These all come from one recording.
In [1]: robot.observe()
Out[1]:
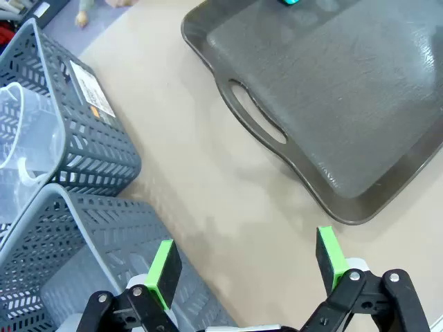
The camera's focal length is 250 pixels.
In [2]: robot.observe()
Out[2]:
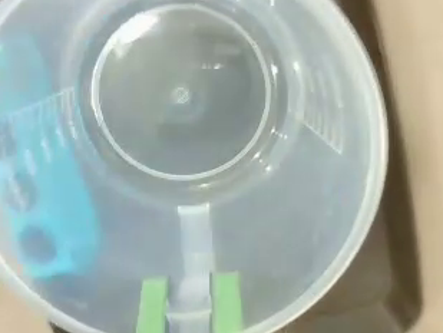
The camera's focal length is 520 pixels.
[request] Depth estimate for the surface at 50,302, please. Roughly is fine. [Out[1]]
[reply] About 293 millimetres
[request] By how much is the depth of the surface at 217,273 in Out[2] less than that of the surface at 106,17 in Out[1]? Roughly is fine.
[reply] 1368 millimetres
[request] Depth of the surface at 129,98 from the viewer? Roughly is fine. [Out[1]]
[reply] About 291 millimetres
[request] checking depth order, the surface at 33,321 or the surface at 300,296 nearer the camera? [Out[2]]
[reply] The surface at 300,296
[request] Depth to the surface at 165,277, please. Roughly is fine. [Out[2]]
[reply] About 152 millimetres
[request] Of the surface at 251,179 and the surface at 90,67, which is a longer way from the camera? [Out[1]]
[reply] The surface at 90,67
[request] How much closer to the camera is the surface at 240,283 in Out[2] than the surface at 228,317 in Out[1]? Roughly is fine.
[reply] 91 millimetres
